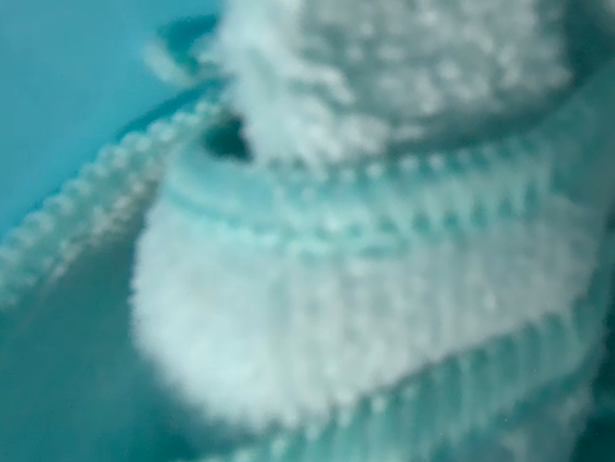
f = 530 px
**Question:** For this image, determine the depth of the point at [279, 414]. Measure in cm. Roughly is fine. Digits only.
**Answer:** 6

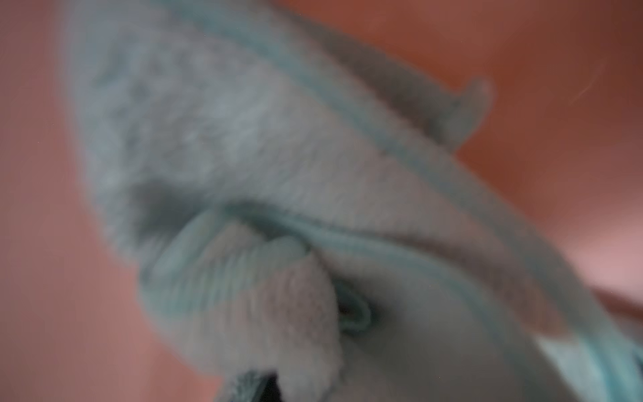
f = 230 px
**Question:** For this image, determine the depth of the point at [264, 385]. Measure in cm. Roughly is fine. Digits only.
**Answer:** 7

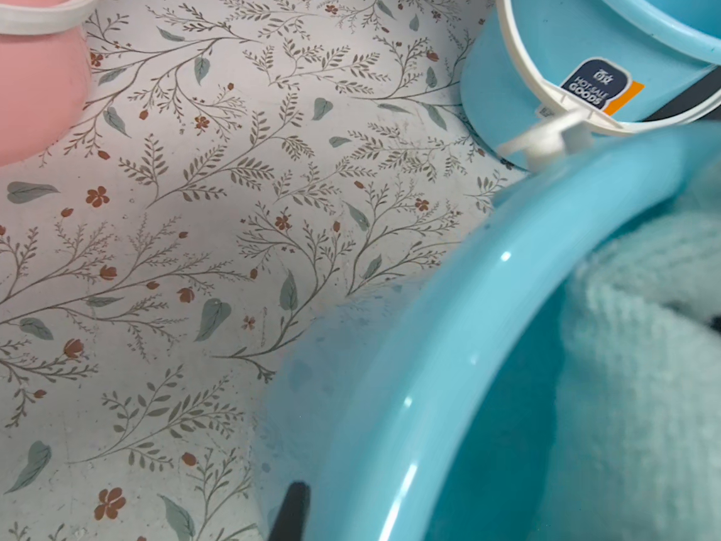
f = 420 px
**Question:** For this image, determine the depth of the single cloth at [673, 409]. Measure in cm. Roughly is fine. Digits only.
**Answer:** 7

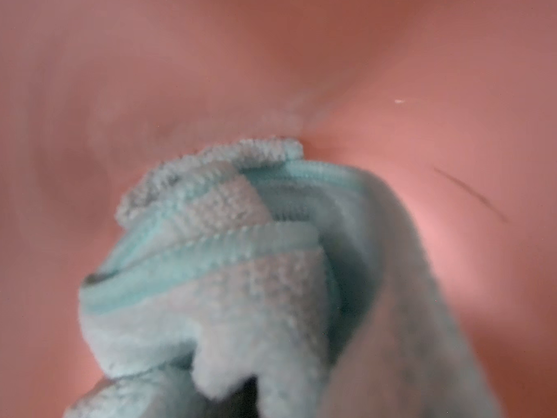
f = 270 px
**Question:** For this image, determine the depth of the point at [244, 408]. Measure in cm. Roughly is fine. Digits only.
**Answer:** 7

